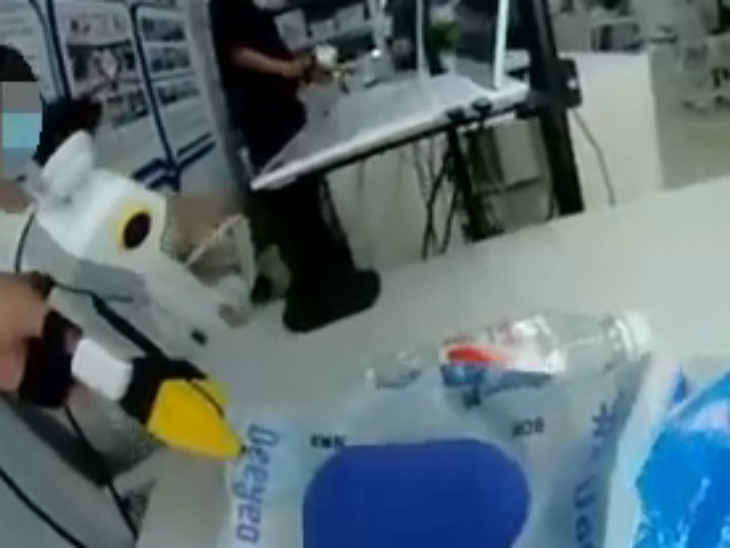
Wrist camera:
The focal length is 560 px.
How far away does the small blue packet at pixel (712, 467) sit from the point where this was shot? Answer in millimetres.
About 199 millimetres from the camera.
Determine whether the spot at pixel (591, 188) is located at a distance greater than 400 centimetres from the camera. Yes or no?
no
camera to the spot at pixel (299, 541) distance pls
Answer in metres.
Approximately 0.223 metres.
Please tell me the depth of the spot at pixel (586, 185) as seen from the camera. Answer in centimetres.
Estimated at 181.9 centimetres.
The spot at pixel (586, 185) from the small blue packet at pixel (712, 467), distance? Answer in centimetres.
~177.5 centimetres
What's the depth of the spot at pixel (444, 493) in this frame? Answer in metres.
The spot at pixel (444, 493) sits about 0.182 metres away.
